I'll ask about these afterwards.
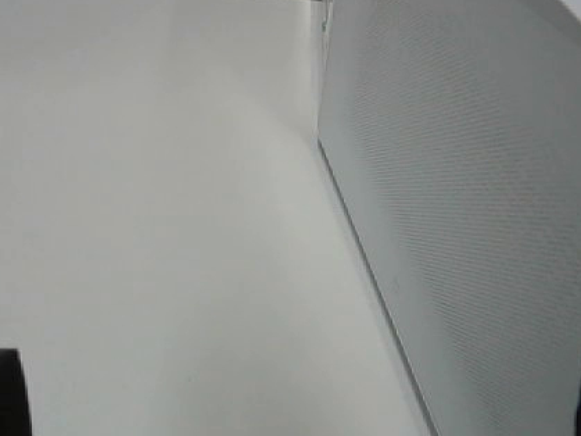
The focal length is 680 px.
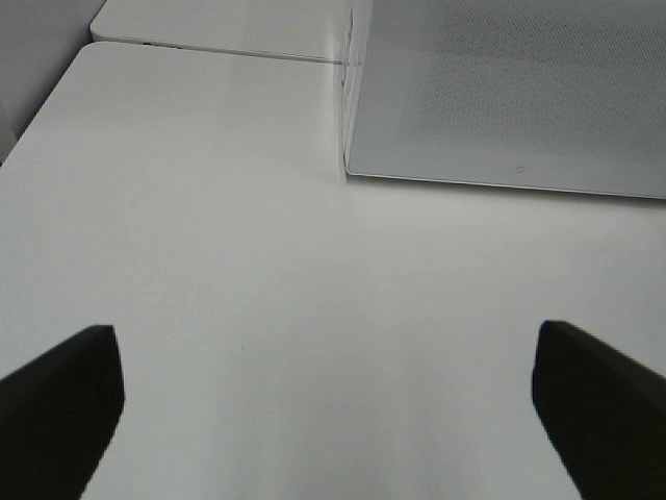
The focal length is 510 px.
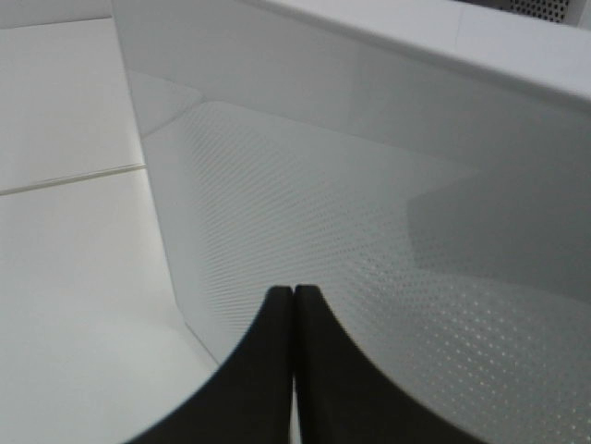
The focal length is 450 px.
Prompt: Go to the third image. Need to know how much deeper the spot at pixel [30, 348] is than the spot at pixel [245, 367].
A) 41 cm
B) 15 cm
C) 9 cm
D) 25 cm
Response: D

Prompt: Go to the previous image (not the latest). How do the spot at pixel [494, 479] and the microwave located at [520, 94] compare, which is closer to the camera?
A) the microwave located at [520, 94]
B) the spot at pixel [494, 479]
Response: B

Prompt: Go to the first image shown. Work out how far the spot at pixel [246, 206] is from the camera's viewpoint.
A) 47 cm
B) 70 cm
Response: A

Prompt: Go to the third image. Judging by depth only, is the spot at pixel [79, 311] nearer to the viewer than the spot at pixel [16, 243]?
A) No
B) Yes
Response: B

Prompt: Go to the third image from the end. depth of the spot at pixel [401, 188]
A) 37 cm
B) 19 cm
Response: A

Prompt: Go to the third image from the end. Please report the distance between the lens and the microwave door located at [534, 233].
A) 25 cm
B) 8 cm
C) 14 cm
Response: A

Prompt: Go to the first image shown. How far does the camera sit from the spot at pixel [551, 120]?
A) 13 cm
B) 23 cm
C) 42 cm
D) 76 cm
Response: B

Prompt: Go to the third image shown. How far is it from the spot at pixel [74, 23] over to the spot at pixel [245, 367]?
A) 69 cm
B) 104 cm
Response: B

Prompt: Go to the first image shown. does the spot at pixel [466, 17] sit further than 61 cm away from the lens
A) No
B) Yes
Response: A

